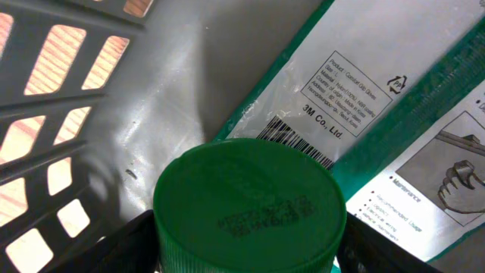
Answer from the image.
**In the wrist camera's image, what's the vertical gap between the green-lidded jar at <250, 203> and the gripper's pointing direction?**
1.8cm up in the wrist view.

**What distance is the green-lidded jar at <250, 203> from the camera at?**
I'd estimate 8.0cm.

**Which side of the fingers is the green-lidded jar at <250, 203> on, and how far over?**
0.3cm right to line up with the green-lidded jar at <250, 203>.

